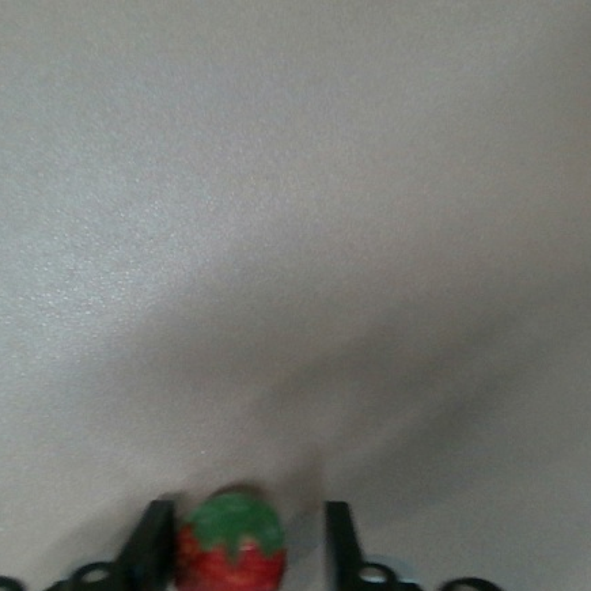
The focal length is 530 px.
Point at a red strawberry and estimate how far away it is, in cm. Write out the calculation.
Location: (230, 563)
Edges: (177, 555), (284, 555)
Size in the image = 284 − 177 = 107 px
Physical size ≈ 3.0 cm
Depth = focal length × physical size ÷ size in the image = 530 × 3.0 ÷ 107 = 14.9 cm
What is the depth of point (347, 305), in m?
0.160
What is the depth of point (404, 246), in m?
0.160
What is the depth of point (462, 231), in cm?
16.2
